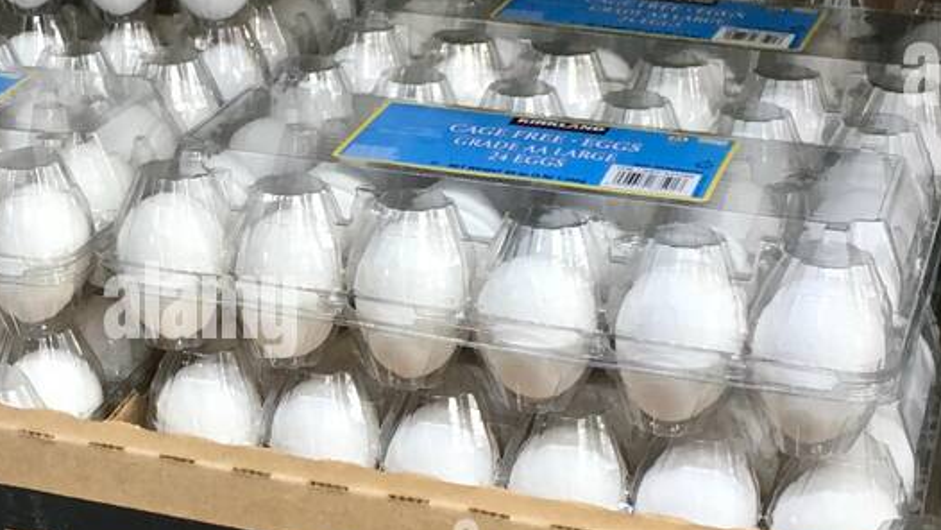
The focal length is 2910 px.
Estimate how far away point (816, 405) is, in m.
0.792
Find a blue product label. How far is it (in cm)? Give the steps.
Location: (539, 151)
Endpoints: (349, 136), (723, 165)
Apparent size = √((723 - 349)² + (165 - 136)²) = 375 px
True size ≈ 11.5 cm
Distance from the camera = focal length · true size / apparent size = 2910 · 11.5 / 375 = 89.2 cm
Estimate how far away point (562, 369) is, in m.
0.815
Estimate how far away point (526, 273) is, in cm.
81.3
